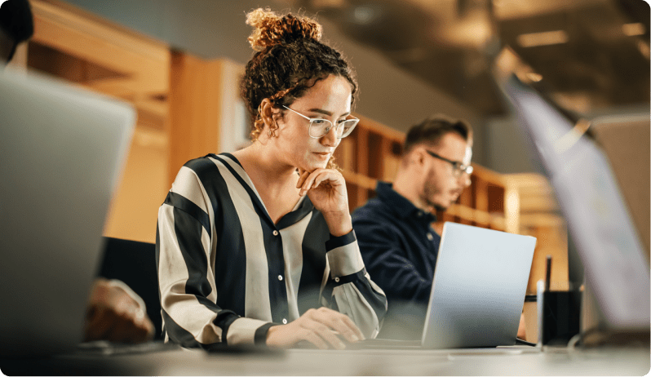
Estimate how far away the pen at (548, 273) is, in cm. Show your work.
Edge pixels: (549, 255), (547, 291)
Physical size across the line of sight ≈ 6.7 cm
Size in pixels = sqrt((549 - 547)^2 + (291 - 255)^2) = 36 px
Focal length ≈ 580 px
Distance from the camera = focal length * physical size / size in pixels = 580 * 6.7 / 36 = 107.9 cm
